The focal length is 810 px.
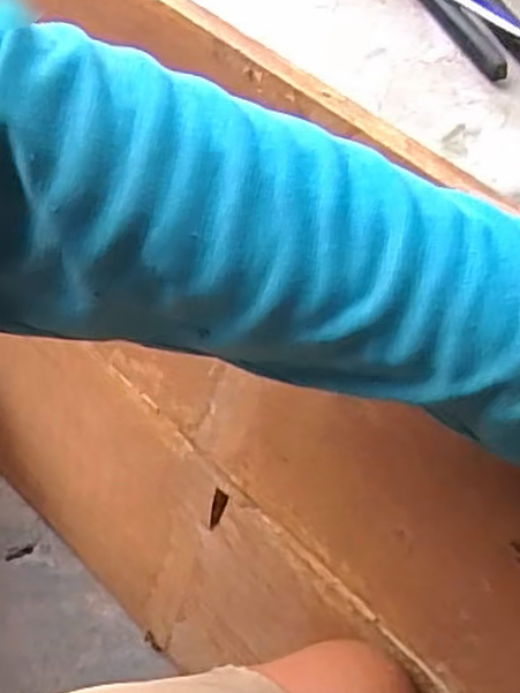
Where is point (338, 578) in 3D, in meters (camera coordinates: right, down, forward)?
(0.044, 0.132, 0.468)

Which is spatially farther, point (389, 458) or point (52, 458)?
point (52, 458)

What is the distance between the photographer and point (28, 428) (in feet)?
2.238

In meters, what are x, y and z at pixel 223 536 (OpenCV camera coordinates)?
(-0.025, 0.125, 0.533)

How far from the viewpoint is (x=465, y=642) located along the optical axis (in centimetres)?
41.7

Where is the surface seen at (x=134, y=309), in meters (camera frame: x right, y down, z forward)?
(-0.041, -0.012, 0.265)

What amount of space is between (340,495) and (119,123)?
0.274m

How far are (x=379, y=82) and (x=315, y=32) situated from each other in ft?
0.186

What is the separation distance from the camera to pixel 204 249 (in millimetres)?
234

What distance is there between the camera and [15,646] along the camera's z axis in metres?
0.677

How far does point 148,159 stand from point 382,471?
23.9 centimetres

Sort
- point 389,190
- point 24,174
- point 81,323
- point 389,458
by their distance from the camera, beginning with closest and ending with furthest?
point 24,174 → point 389,190 → point 81,323 → point 389,458

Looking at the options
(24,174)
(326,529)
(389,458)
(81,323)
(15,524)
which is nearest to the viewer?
(24,174)

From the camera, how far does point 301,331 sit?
9.81 inches

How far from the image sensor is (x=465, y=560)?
39.8 centimetres

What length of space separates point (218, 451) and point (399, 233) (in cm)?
28.5

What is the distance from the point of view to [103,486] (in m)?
0.627

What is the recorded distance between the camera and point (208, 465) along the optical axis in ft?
1.680

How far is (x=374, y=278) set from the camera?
240mm

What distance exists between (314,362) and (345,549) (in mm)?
216

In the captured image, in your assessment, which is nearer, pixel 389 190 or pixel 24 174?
pixel 24 174

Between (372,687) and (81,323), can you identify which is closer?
(81,323)

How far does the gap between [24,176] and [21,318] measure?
0.264ft
